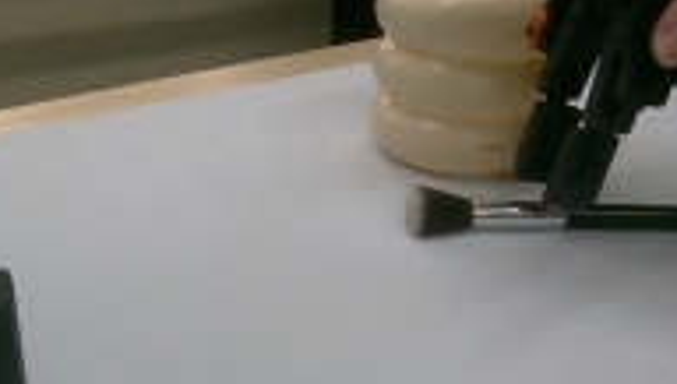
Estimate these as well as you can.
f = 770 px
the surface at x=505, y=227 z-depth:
38 cm
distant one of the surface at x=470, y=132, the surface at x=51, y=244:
the surface at x=470, y=132
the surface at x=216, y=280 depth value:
32 cm
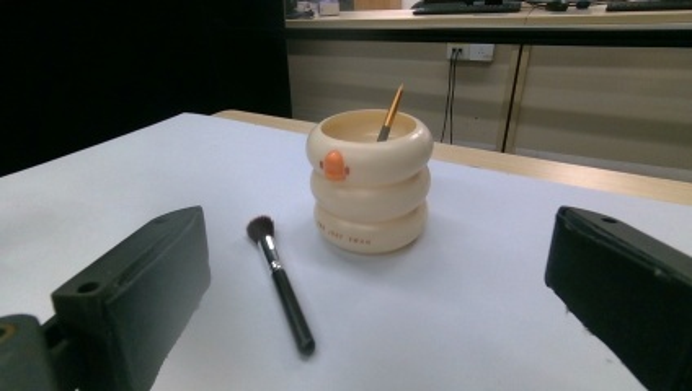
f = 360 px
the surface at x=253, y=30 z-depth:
138 cm
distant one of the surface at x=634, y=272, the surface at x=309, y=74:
the surface at x=309, y=74
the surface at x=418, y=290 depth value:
26 cm
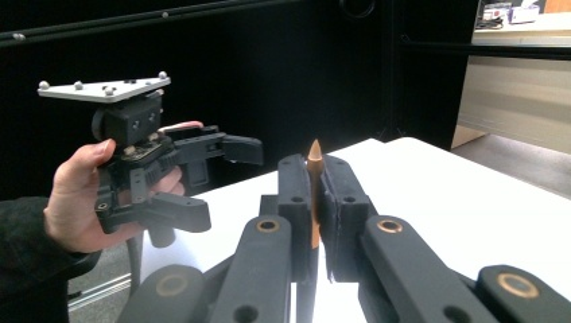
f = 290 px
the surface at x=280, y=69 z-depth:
138 cm
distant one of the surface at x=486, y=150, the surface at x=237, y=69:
the surface at x=486, y=150
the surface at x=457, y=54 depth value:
115 cm
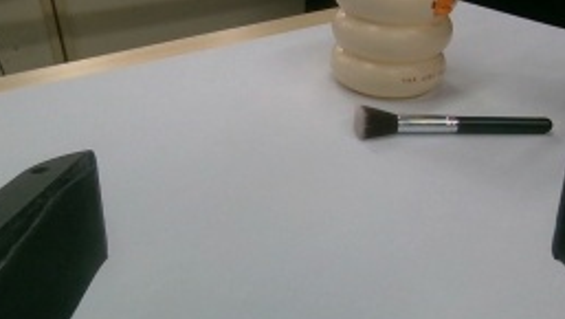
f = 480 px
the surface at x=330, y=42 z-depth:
53 cm
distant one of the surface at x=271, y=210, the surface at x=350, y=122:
the surface at x=350, y=122
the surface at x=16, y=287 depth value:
6 cm
